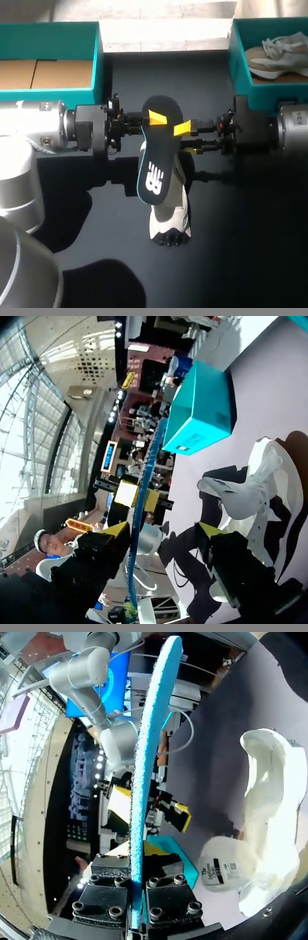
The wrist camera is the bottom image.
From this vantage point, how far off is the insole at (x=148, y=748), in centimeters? 5.7
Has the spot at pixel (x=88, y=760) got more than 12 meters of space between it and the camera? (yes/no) no
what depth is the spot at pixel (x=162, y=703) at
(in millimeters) 51
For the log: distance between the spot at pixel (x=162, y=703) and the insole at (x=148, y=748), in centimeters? 2.1
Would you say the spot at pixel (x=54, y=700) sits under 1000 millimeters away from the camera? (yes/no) no
